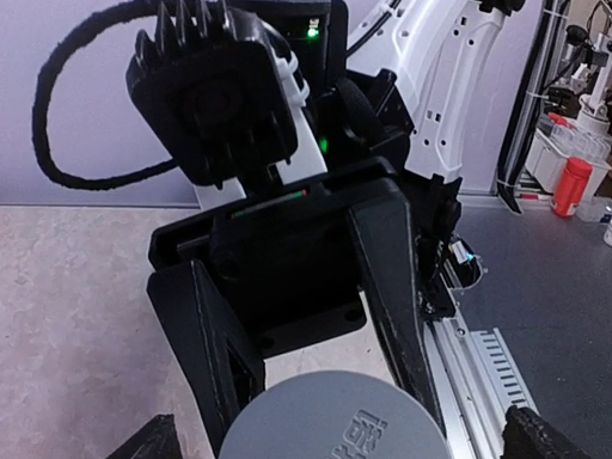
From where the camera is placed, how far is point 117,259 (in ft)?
1.700

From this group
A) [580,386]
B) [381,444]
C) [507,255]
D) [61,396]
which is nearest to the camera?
[381,444]

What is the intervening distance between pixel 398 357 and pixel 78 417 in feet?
1.162

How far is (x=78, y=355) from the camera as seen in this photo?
1.272 feet

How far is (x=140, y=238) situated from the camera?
55.8 cm

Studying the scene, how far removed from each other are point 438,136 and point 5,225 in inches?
24.90

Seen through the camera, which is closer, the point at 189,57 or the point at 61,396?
the point at 189,57

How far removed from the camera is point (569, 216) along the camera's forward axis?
69.6cm

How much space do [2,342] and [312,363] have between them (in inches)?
13.82

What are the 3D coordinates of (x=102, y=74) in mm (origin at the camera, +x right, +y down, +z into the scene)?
(-319, -237, 575)

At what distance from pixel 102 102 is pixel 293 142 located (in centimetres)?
60.3

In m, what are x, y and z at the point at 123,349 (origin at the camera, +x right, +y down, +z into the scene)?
(-0.192, 0.124, 0.403)

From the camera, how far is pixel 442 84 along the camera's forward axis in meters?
0.387

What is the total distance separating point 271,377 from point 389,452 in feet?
1.102

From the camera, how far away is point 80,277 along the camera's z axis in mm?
481

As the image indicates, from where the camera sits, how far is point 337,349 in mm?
431

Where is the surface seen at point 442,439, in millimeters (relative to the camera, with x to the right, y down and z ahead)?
(28, 44, 78)

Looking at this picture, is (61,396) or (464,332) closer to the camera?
(61,396)

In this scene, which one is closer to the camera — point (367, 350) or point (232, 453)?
point (232, 453)

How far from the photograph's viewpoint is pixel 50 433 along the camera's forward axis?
310mm

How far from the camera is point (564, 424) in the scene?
34.6 centimetres

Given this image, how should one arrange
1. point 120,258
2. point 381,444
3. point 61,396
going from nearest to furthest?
1. point 381,444
2. point 61,396
3. point 120,258

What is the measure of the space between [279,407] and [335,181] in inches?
3.64
